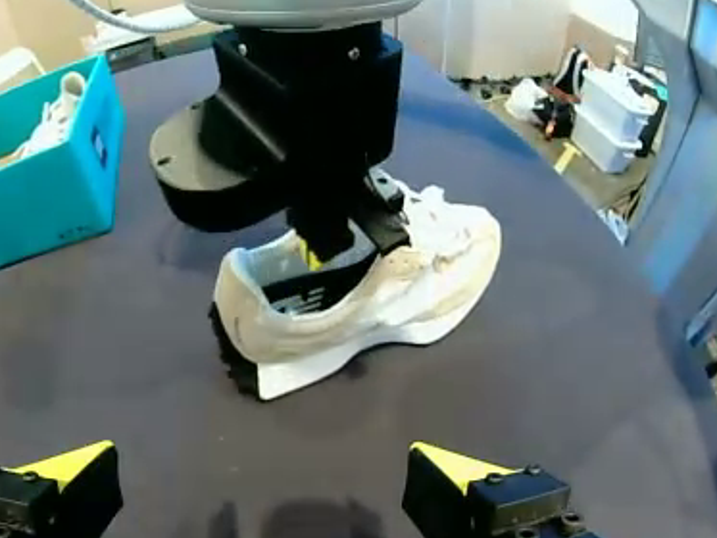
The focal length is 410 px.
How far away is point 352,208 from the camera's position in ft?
0.657

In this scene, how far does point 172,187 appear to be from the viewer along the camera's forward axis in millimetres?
155

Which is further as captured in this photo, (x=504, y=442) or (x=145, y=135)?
(x=145, y=135)

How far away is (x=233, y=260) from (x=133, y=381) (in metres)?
0.167

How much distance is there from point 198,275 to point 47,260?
0.723 ft

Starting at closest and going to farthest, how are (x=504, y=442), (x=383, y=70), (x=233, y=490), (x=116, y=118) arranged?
(x=383, y=70)
(x=233, y=490)
(x=504, y=442)
(x=116, y=118)

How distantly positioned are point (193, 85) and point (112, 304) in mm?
562

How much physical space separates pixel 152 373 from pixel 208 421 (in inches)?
2.87

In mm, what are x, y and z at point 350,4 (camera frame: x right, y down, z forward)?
(2, -82, 107)

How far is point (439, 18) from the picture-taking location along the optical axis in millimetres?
2075

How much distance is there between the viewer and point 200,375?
1.064ft

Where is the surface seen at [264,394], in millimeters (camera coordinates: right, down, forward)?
(-73, 101, 309)

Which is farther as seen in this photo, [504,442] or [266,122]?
[504,442]

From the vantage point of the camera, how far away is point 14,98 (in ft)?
1.654

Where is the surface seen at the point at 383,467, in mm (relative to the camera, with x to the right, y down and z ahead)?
(25, 151, 287)

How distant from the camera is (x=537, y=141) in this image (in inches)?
86.87

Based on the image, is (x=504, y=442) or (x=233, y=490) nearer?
(x=233, y=490)

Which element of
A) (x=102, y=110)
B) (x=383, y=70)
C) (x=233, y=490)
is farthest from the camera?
(x=102, y=110)

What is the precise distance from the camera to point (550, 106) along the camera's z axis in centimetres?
216.7

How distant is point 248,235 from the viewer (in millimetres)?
440

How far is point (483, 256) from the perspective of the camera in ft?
1.200

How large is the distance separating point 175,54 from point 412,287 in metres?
1.912

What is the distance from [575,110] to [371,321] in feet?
8.128
